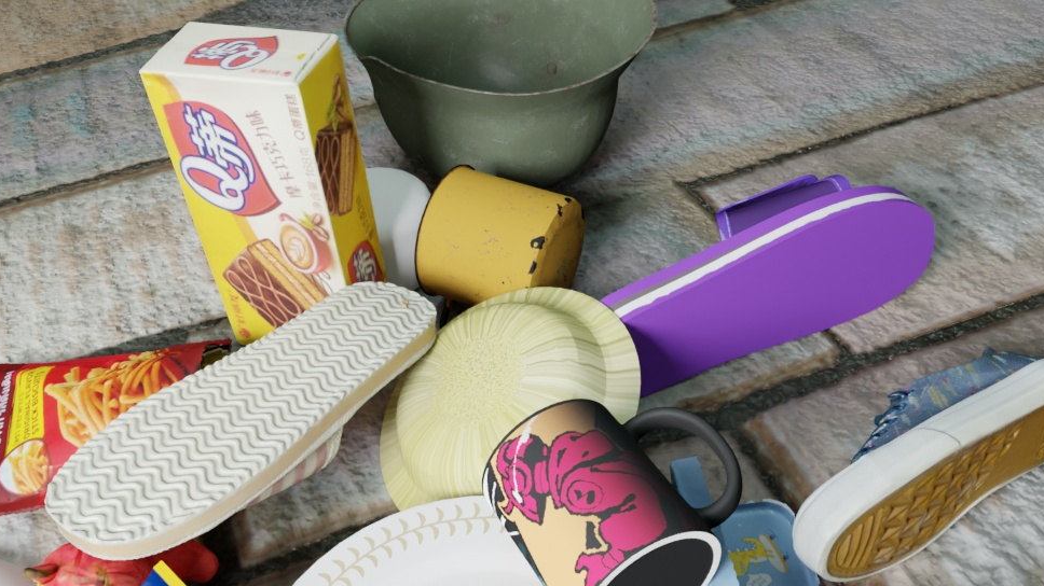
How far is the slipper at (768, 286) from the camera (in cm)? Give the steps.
Edges: (625, 326), (927, 210)
True size parallel to the image plane ≈ 22.7 cm
Apparent size = √((927 − 625)² + (326 − 210)²) = 324 px
Focal length ≈ 990 px
Distance from the camera = focal length × true size ÷ apparent size = 990 × 22.7 ÷ 324 = 69.4 cm
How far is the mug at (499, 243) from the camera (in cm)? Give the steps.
Edges: (416, 237), (584, 237)
True size parallel to the image plane ≈ 12.4 cm
Apparent size = 584 − 416 = 168 px
Distance from the camera = focal length × true size ÷ apparent size = 990 × 12.4 ÷ 168 = 73.1 cm
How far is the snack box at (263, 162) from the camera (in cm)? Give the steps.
Edges: (189, 22), (295, 317)
True size parallel to the image plane ≈ 21.3 cm
Apparent size = √((295 − 189)² + (317 − 22)²) = 313 px
Distance from the camera = focal length × true size ÷ apparent size = 990 × 21.3 ÷ 313 = 67.4 cm
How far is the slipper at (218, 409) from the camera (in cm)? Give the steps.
Edges: (63, 536), (432, 303)
True size parallel to the image plane ≈ 26.2 cm
Apparent size = √((432 − 63)² + (536 − 303)²) = 436 px
Distance from the camera = focal length × true size ÷ apparent size = 990 × 26.2 ÷ 436 = 59.5 cm
